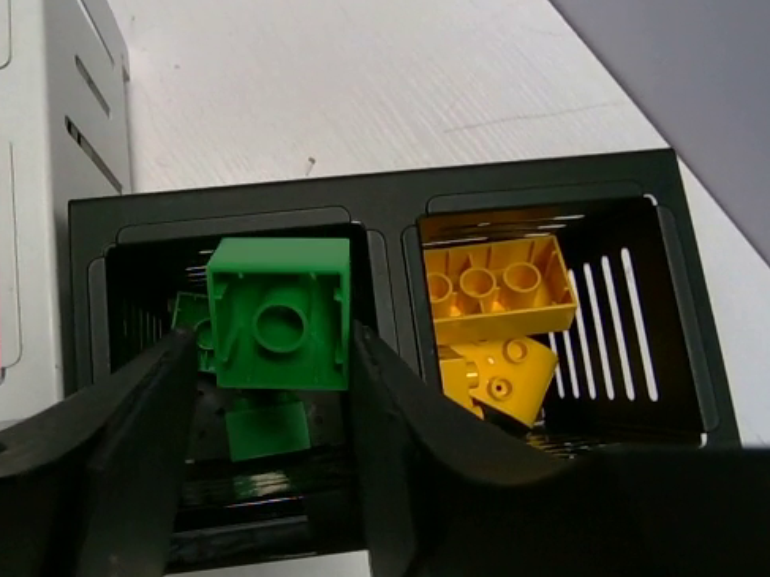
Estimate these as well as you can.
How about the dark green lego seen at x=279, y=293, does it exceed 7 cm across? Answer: no
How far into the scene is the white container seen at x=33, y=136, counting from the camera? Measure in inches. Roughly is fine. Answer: 7 in
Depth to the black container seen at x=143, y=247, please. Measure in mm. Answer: 181 mm
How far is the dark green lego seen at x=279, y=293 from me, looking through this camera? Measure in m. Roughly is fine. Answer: 0.15 m
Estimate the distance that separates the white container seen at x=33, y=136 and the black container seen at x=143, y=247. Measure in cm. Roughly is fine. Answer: 5 cm
